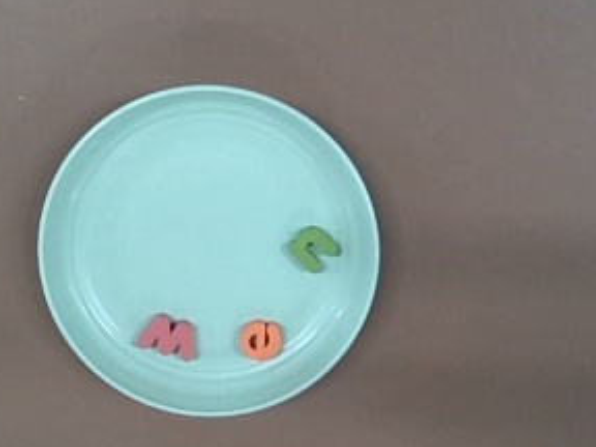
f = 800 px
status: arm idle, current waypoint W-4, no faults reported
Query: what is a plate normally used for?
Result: it's used for serving or eating food.
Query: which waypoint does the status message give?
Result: waypoint W-4
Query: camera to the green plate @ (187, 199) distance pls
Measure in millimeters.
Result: 477
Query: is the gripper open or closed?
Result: can't tell, the gripper isn't visible in the photo.
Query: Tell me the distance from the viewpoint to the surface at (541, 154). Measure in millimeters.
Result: 486
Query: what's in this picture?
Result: a pale turquoise plate on a brown surface, with three small letter-shaped pieces in pink, orange and green sitting on it.
